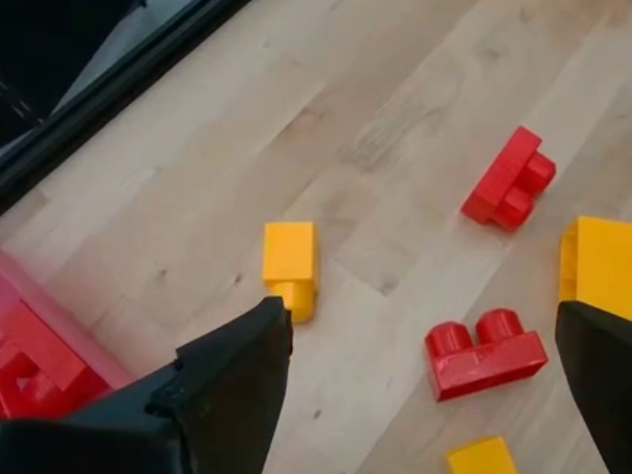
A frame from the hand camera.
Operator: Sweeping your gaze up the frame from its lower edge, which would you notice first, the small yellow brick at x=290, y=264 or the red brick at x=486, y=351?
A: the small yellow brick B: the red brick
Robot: B
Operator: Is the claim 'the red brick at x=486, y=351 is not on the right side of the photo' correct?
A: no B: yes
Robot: A
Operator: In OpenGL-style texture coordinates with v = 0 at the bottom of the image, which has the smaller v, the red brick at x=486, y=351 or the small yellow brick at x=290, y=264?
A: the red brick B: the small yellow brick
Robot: A
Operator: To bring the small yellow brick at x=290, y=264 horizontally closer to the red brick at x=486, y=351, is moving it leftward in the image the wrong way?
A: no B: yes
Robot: B
